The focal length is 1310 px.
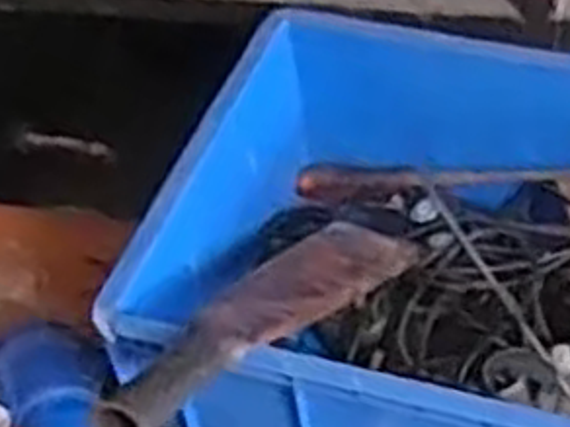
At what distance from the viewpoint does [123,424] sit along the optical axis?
0.786m

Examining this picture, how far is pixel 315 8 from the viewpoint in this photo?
1.128m

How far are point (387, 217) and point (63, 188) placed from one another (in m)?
0.674

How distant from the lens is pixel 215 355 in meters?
0.829

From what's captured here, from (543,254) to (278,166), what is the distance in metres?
0.252

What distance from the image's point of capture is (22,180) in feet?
5.552

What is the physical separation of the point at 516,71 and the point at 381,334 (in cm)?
26.4

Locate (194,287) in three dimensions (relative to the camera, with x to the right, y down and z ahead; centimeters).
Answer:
(-6.9, 5.7, 101.9)

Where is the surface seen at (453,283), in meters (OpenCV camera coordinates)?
(0.130, 0.054, 1.007)

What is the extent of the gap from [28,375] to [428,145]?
1.309ft

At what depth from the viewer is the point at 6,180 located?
1692 millimetres

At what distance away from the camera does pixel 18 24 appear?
6.657 feet

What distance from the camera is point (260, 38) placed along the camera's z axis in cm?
110.8

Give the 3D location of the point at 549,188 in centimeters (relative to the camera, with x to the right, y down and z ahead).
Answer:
(23.2, -2.3, 113.9)

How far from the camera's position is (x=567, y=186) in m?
1.110

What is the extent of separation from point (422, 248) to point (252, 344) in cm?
24.3

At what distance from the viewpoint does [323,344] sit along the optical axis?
1.023m
